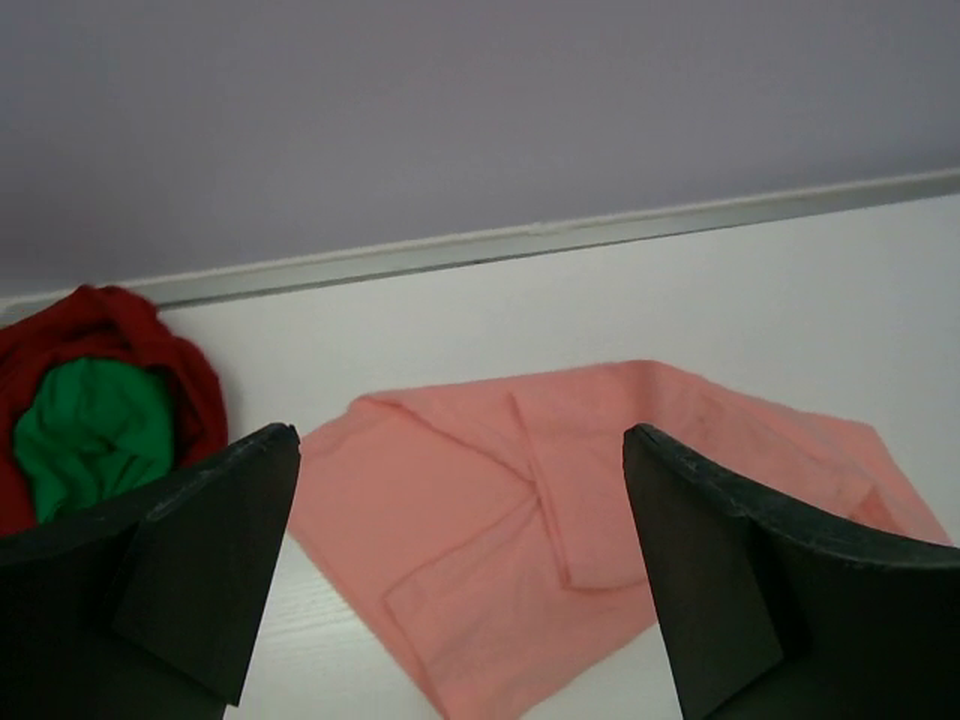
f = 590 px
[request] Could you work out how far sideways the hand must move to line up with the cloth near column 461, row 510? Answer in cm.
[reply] Just about 1.3cm to the left.
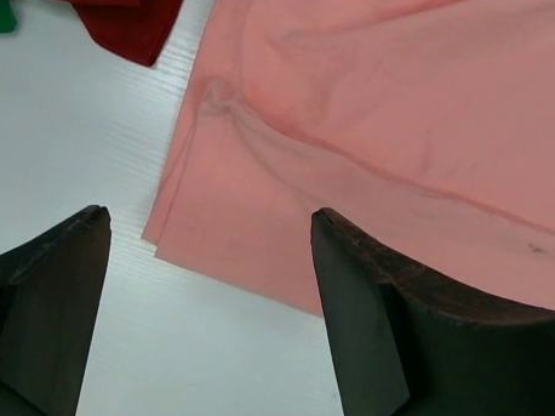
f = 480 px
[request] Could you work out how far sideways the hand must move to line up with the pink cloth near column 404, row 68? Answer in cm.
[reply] Just about 11.5cm to the right.
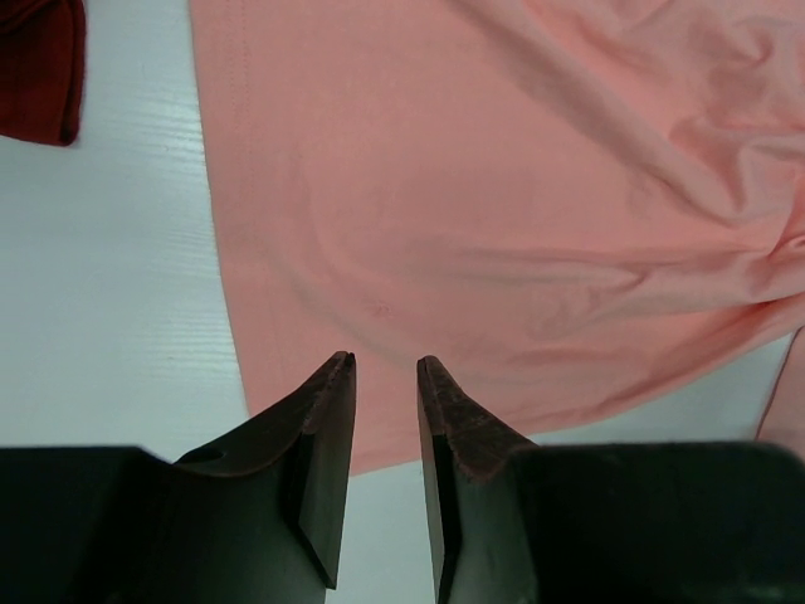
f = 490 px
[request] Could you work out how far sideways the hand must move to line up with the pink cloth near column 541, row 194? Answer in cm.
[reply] Just about 7.7cm to the right.
